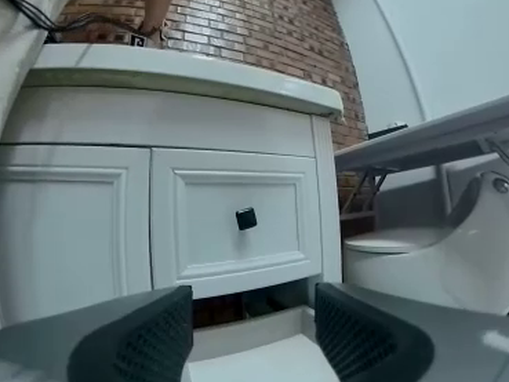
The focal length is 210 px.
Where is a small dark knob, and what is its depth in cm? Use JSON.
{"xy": [247, 219], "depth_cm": 30.8}
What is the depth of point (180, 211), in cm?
28.8
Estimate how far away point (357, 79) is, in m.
1.293
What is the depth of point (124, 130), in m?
0.276
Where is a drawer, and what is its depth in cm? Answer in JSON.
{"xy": [202, 250], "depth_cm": 29.2}
